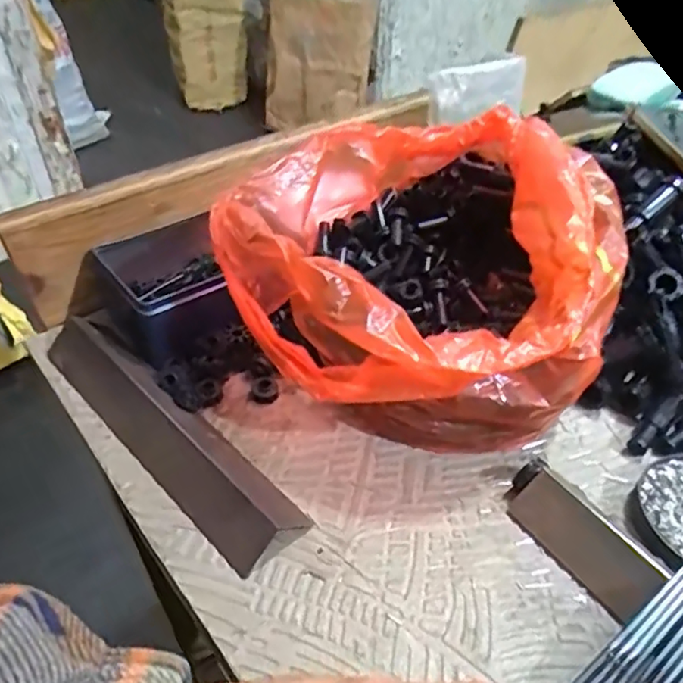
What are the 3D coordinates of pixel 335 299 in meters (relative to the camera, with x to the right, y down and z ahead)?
(-0.003, -0.023, 0.319)

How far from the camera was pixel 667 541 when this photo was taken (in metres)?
0.337

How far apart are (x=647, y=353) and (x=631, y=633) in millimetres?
211

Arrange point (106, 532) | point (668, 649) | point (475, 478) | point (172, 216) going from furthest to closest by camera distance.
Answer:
point (106, 532)
point (172, 216)
point (475, 478)
point (668, 649)

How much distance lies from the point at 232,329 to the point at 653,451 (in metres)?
0.308

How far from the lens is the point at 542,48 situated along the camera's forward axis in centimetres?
67.6

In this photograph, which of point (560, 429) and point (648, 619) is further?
point (560, 429)

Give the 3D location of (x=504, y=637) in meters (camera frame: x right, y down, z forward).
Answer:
(0.085, 0.154, 0.304)

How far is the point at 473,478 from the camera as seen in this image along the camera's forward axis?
377 millimetres

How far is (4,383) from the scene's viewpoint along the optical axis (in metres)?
1.567

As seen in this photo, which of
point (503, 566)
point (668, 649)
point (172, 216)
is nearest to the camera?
point (668, 649)

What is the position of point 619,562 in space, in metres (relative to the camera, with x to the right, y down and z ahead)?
(0.152, 0.121, 0.320)

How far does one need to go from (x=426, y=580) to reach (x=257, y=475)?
0.116m

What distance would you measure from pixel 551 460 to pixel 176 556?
0.805 ft

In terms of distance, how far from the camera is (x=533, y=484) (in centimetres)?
35.3

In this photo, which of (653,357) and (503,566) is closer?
(503,566)

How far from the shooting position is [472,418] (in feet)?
1.191

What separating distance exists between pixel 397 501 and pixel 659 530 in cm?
15.2

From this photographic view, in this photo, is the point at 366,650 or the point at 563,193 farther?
the point at 563,193

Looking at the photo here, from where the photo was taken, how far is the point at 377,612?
1.017 feet

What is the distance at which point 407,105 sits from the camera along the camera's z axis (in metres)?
0.606

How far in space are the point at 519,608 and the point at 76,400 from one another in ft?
1.033

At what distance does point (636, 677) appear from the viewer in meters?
0.272
